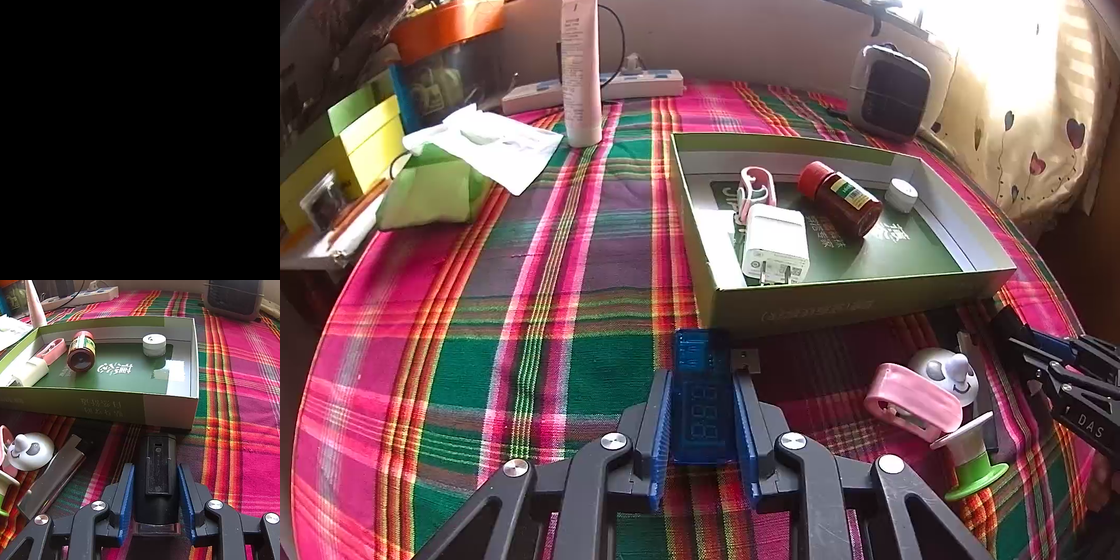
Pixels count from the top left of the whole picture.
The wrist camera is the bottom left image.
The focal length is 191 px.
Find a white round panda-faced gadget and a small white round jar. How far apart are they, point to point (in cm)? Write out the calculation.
White round panda-faced gadget: at (30, 450), depth ≈ 11.7 cm
Small white round jar: at (154, 345), depth ≈ 19.9 cm
Difference in the image plane ≈ 14.0 cm
Depth difference = 19.9 − 11.7 = 8.2 cm
Straight-line distance = √(difference in the image plane² + depth difference²) = √(14.0² + 8.2²) = 16.2 cm
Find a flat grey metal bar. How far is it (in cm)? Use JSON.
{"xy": [50, 476], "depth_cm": 11.6}
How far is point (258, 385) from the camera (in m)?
0.18
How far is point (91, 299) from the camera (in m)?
0.40
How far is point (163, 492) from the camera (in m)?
0.10
